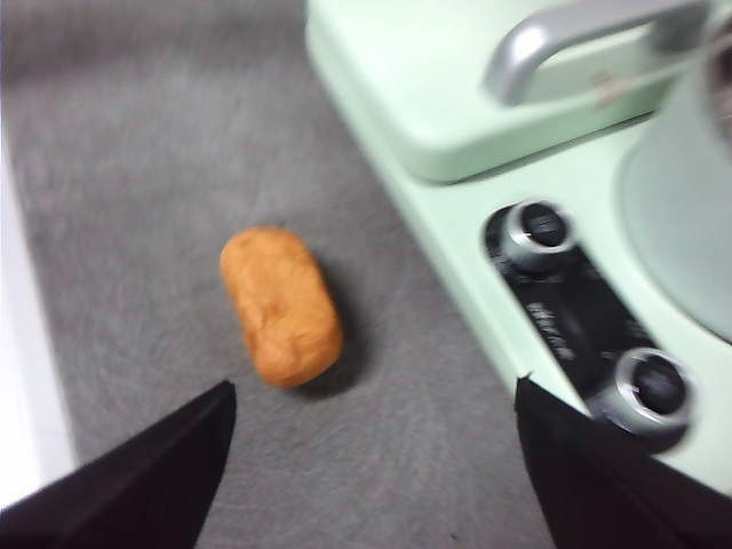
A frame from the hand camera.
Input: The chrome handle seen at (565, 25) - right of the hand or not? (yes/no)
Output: Yes.
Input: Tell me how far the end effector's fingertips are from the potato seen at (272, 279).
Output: Roughly 152 mm.
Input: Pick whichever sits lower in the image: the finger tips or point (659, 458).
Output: Point (659, 458) is lower in the image.
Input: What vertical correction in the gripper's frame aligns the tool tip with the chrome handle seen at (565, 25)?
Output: The gripper should go 93 mm up.
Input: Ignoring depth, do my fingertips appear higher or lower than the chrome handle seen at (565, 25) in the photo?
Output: The fingertips are lower in the photo.
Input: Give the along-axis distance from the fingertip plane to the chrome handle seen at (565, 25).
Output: Looks like 171 mm.
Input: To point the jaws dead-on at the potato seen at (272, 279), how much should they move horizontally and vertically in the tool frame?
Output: Move 53 mm left and 26 mm down.
